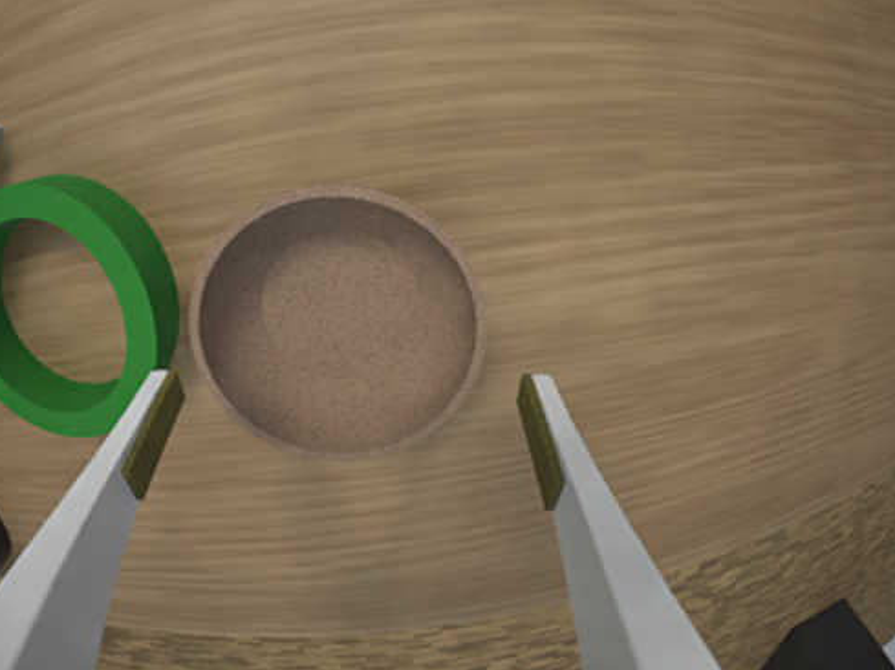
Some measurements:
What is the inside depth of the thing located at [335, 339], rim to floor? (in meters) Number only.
0.025

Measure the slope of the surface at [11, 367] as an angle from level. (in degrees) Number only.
90

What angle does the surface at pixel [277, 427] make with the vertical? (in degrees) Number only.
9

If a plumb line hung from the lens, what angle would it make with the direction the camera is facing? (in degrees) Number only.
26

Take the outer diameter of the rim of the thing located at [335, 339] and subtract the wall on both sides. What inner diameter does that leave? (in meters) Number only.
0.086

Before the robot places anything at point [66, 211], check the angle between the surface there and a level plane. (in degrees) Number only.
0

